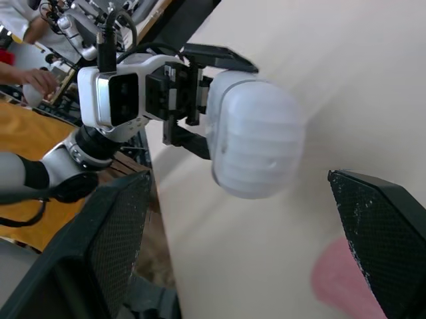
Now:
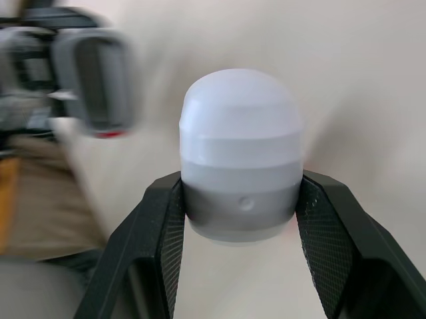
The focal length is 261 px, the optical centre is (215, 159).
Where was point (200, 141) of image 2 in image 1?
moved
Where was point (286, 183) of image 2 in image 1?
moved
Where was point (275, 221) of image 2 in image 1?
moved
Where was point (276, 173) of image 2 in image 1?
moved
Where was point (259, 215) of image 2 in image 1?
moved
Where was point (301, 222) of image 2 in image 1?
on the gripper
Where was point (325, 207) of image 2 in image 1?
on the gripper
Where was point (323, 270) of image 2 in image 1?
on the gripper
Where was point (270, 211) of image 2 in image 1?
moved
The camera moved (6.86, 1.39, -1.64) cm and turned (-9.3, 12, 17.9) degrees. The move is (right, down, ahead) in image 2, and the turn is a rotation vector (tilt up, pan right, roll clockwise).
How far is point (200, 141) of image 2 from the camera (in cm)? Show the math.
In image 1: it moved, so can't triangulate
Depth: about 7.8 cm
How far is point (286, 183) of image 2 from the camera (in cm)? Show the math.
In image 1: it moved, so can't triangulate
Depth: about 8.0 cm
